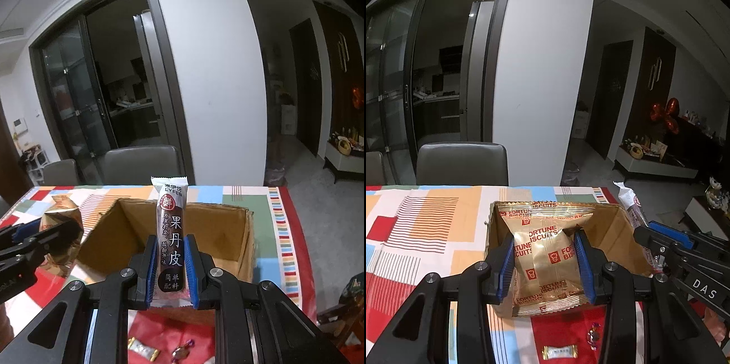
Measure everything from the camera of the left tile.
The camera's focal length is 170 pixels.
> Looking at this photo, is the spot at pixel (293,173) or the spot at pixel (251,58) farther from where the picture was taken? Reply in plain English.
Of the spot at pixel (293,173) and the spot at pixel (251,58), the one farther from the camera is the spot at pixel (293,173).
> Looking at this photo, is the spot at pixel (163,107) or the spot at pixel (128,207) farther from where the picture was taken? Reply in plain English.
Of the spot at pixel (163,107) and the spot at pixel (128,207), the one farther from the camera is the spot at pixel (163,107).
> Looking at this photo, is the spot at pixel (303,96) or the box @ (130,238) farther from where the picture was taken? Reply in plain English.
Of the spot at pixel (303,96) and the box @ (130,238), the one farther from the camera is the spot at pixel (303,96).
> Looking at this photo, is the spot at pixel (159,318) or the spot at pixel (60,68) farther from where the picture was taken? Reply in plain English.
Of the spot at pixel (159,318) and the spot at pixel (60,68), the one farther from the camera is the spot at pixel (60,68).
> How far off is the box @ (130,238) from the spot at pixel (293,173)? (Unit: centimetres) Reply in plain English.
The spot at pixel (293,173) and the box @ (130,238) are 204.4 cm apart.
